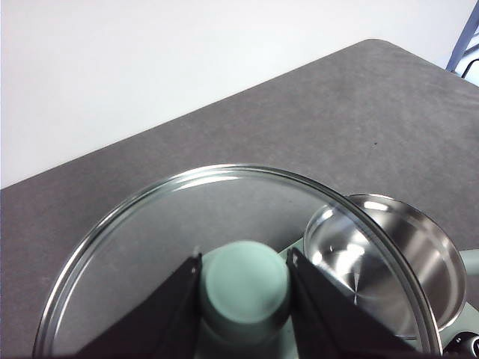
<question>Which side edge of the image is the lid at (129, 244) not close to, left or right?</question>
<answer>right</answer>
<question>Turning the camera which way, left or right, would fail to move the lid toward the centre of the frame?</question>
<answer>right</answer>
